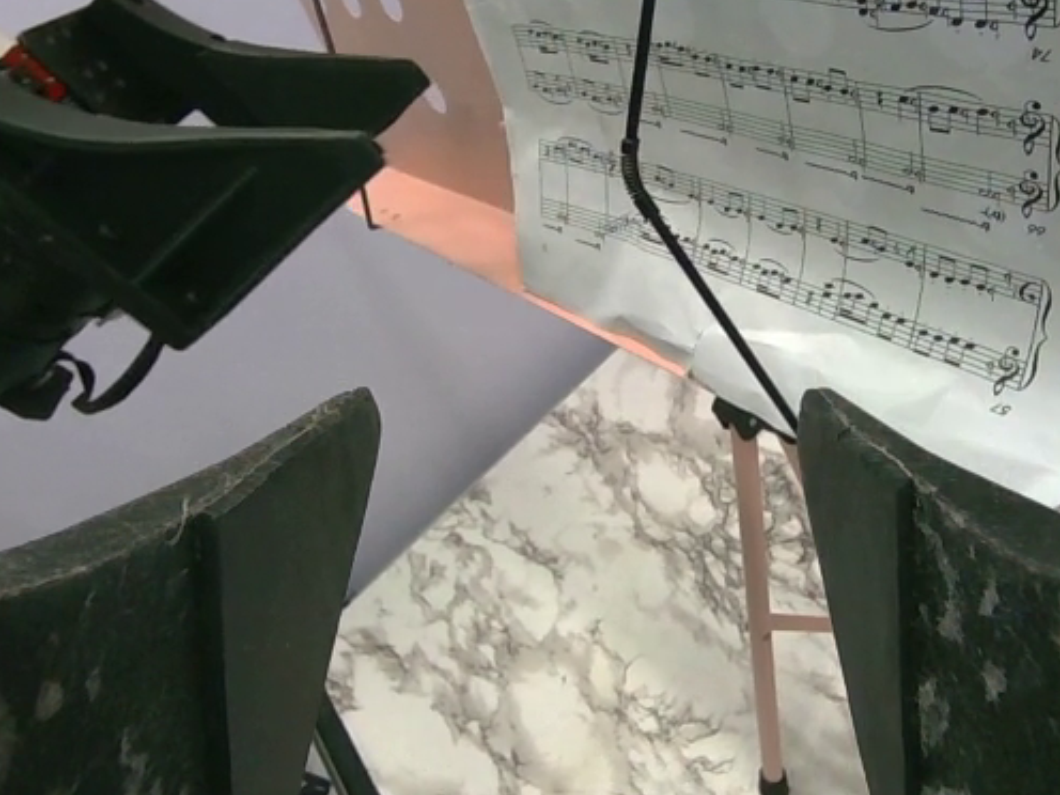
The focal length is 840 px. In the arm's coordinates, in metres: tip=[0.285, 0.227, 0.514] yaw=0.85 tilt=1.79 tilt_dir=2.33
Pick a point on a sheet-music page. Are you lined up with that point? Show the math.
Sheet-music page: at (920, 41)
Where the gripper would land if it went straight down: below the image
Offset right in the image ≈ 0.079 m
Offset up in the image ≈ 0.054 m
Image right, in the arm's axes = (cos(yaw), sin(yaw)) = (cos(0.85), sin(0.85)) = (0.660, 0.751)
Image up, in the arm's axes = (-sin(yaw), cos(yaw)) = (-0.751, 0.660)
Move = offset right × image right + offset up × image up = 0.079 × (0.660, 0.751) + 0.054 × (-0.751, 0.660) = (0.012, 0.095) m
Target = tip + move = (0.285, 0.227) + (0.012, 0.095) = (0.297, 0.322) m
Length of the move = √(0.012² + 0.095²) = 0.096 m
Lined up (within 0.02 m)? 0.096 ≥ 0.02, so no
